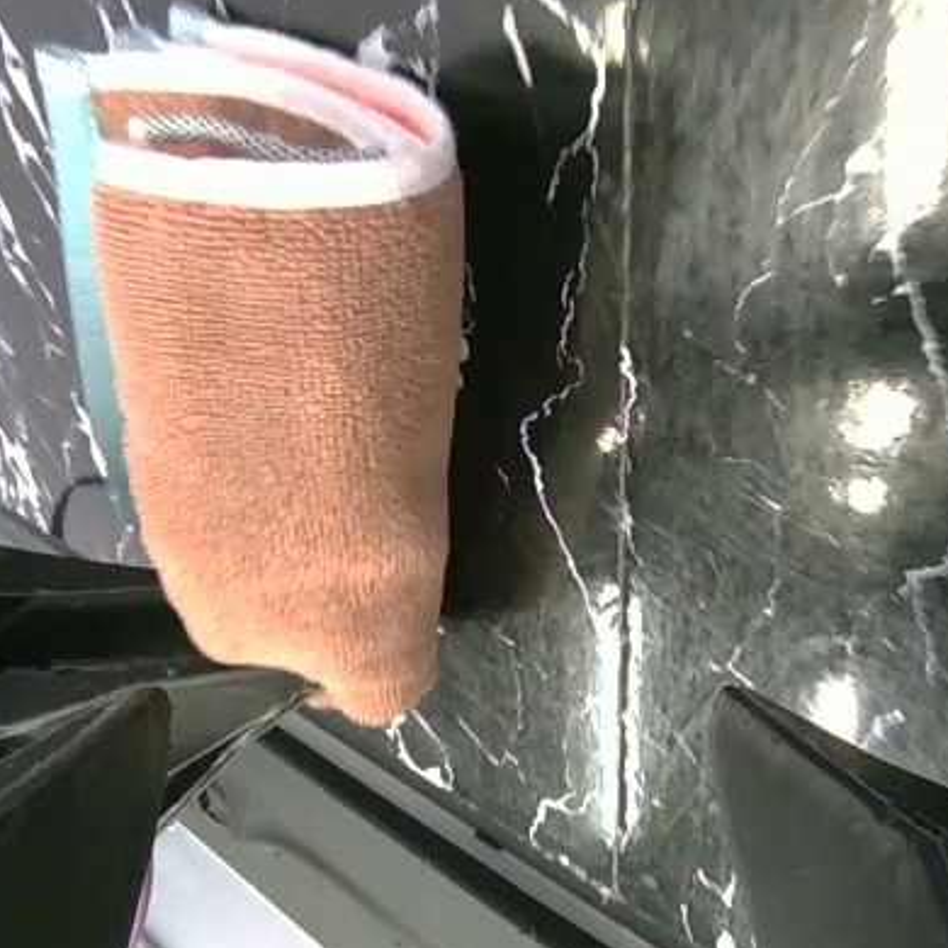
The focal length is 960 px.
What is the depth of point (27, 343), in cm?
36.2
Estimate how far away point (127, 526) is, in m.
0.373
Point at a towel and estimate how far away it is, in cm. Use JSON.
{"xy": [275, 202], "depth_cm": 13.7}
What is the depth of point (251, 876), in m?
0.462
